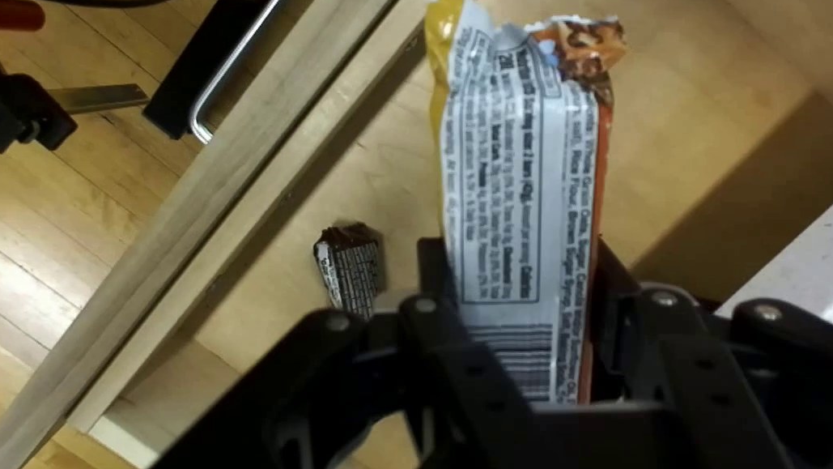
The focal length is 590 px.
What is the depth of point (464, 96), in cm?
13.3
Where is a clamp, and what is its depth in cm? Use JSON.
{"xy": [33, 112], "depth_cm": 32.0}
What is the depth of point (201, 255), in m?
0.252
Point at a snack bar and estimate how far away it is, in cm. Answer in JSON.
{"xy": [511, 151], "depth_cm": 13.5}
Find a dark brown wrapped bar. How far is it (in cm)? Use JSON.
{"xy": [353, 275], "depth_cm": 33.6}
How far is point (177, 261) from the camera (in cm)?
24.5
